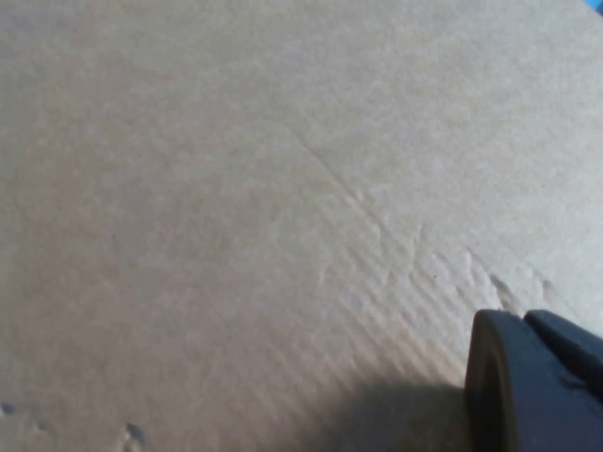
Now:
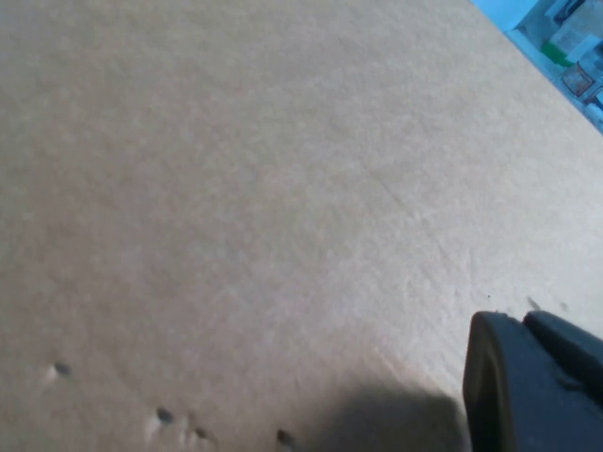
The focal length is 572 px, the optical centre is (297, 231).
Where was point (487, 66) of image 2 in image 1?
[507, 10]
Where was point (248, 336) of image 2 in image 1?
[115, 331]
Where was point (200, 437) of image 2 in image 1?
[40, 429]
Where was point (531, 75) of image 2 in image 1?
[572, 13]
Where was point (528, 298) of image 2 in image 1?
[491, 276]
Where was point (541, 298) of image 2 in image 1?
[512, 276]
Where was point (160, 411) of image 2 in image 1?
[4, 404]
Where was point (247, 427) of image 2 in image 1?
[92, 421]
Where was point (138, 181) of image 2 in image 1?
[29, 182]
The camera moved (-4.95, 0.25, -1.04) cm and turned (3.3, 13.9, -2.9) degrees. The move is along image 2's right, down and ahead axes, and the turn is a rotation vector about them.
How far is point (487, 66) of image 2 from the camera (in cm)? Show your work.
In image 1: (507, 10)
Lens distortion: small
Without the rotation = (507, 10) rotated by (-3.3, -13.9, 2.9) degrees = (366, 65)
Shift in x = 366 − 487 = -121 px
Pixels from centre = 366 − 297 = 69 px
Depth = (focal length × move right − pixels from centre × move ahead) ÷ shift = (572 × (-4.95) − 69 × (-1.04)) ÷ (-121) = (-2831.4 − (-71.76)) ÷ (-121) = -2759.64 ÷ (-121) = 22.8 cm
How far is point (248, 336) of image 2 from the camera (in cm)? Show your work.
In image 1: (115, 331)
Lens distortion: small
Without the rotation = (115, 331) rotated by (-3.3, -13.9, 2.9) degrees = (-64, 365)
Shift in x = -64 − 248 = -312 px
Pixels from centre = -64 − 297 = -361 px
Depth = (focal length × move right − pixels from centre × move ahead) ÷ shift = (572 × (-4.95) − (-361) × (-1.04)) ÷ (-312) = (-2831.4 − 375.44) ÷ (-312) = -3206.84 ÷ (-312) = 10.3 cm
